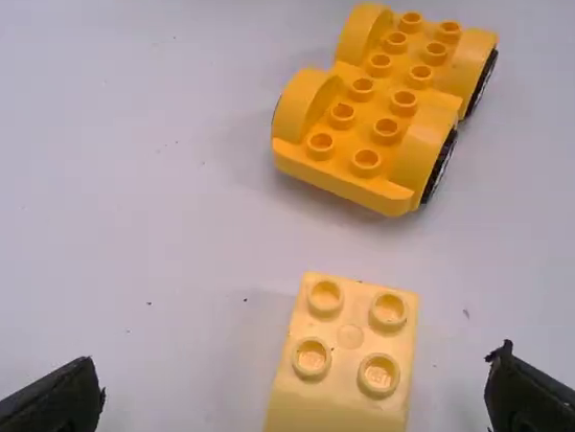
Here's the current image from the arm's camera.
> From this vantage point, how far off is the point at column 472, row 129 (mm)? Just the number.
166
> Report the depth value at the point at column 86, row 392. Give it in mm. Just the number.
87
> How far apart are the point at column 143, row 369 and the point at column 137, row 231 in real space, point to point (mm)? Just the number.
50
